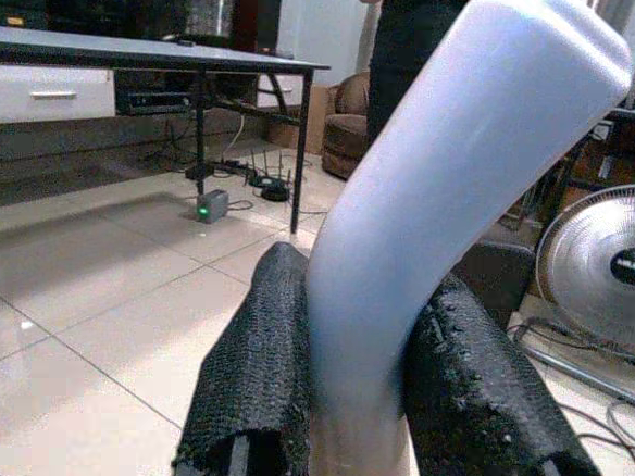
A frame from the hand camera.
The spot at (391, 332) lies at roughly 71 millimetres from the camera.
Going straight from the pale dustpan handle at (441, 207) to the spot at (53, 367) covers 1054 millimetres.
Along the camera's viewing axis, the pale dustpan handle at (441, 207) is 65 millimetres out.
